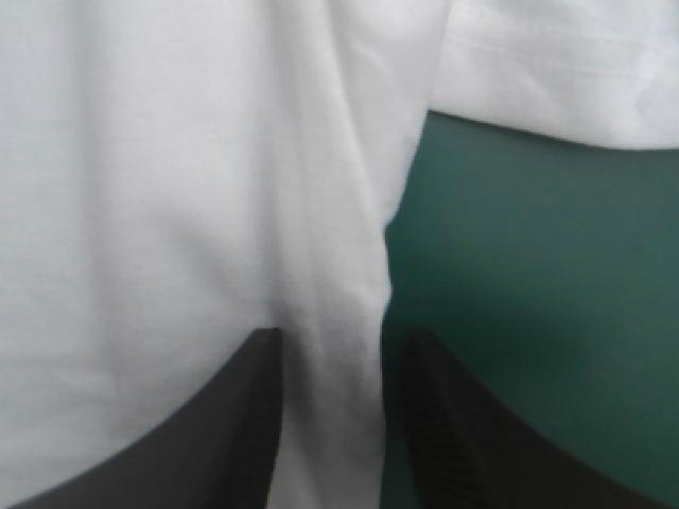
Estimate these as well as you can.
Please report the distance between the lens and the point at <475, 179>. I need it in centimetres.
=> 12 cm.
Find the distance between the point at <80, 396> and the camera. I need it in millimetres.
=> 131 mm.
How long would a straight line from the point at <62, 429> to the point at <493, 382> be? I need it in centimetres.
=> 11 cm.
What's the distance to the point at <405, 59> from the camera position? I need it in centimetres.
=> 11 cm.
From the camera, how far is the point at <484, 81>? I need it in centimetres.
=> 11 cm.
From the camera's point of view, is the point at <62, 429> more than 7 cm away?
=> Yes.
